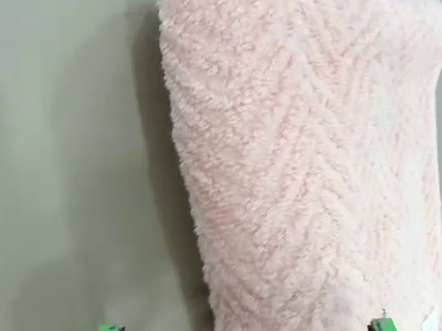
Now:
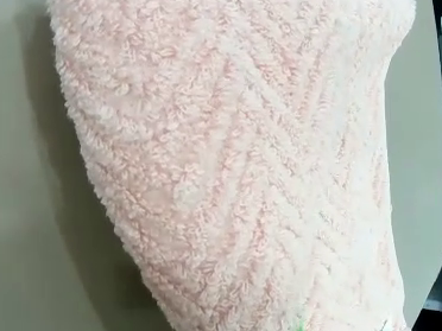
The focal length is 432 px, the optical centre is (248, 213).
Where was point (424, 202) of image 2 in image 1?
out of view
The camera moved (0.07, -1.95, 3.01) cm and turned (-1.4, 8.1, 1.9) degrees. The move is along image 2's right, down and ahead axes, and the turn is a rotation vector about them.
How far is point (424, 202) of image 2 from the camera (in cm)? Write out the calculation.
In image 1: out of view, so can't triangulate
Depth by eye ≈ 54.7 cm
